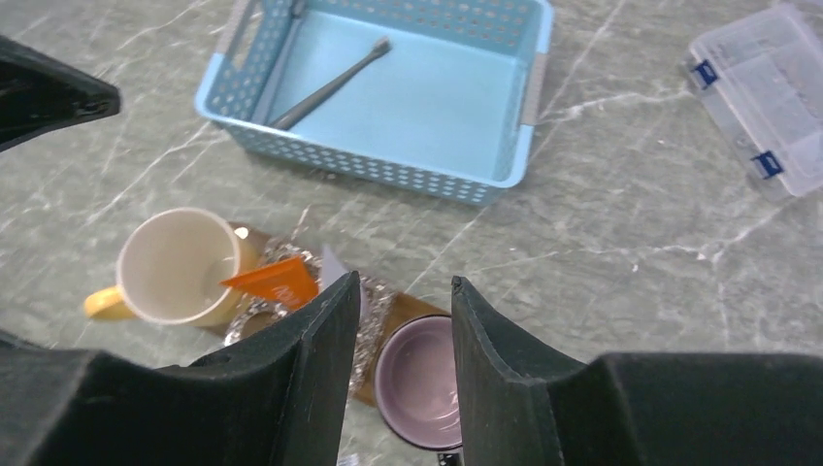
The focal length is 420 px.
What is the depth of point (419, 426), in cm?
30.1
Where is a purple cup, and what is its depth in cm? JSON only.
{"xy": [415, 376], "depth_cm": 36.4}
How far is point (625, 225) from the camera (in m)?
0.445
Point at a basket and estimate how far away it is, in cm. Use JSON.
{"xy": [424, 128], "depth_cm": 46.0}
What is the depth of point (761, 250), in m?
0.445
